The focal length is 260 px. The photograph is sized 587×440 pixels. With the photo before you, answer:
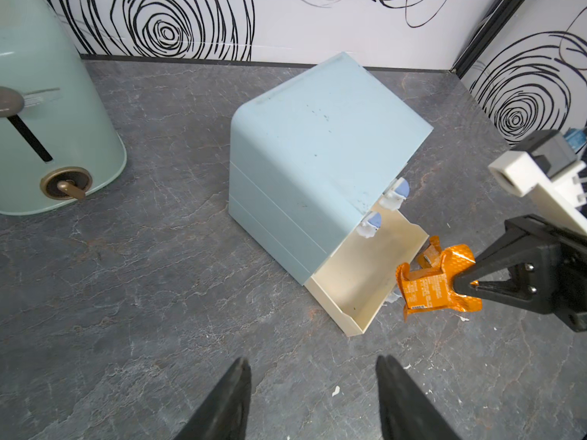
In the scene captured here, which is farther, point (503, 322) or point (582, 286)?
point (503, 322)

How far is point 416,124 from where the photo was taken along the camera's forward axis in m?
0.261

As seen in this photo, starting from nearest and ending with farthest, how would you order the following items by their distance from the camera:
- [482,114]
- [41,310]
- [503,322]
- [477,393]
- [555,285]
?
[555,285] < [41,310] < [477,393] < [503,322] < [482,114]

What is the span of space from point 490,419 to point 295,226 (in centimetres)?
34.4

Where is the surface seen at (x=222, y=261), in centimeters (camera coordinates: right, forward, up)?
(-8.4, 32.2, -4.7)

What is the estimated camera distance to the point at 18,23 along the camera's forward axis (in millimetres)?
199

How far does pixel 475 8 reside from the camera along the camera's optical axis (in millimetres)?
626

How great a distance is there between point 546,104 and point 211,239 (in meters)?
0.797

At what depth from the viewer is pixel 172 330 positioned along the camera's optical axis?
27.9 cm

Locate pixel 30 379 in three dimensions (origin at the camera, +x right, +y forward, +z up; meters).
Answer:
(-0.226, 0.241, -0.129)

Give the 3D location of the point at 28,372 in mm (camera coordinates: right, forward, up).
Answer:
(-229, 243, -124)

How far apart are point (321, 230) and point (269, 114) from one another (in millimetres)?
101

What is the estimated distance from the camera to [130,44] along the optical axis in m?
0.452

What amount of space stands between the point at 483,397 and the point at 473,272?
0.204 meters

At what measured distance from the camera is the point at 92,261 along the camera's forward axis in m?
0.292

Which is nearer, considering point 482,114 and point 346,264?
point 346,264

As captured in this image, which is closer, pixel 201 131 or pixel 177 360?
pixel 177 360

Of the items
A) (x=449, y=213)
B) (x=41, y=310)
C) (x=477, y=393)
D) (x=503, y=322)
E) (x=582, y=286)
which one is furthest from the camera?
(x=449, y=213)

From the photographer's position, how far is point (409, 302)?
25.8 cm

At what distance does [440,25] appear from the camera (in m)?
0.628

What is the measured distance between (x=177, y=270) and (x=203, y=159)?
0.155 meters

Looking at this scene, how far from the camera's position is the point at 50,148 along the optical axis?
0.797 ft

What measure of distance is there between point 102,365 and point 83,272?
9.2 centimetres
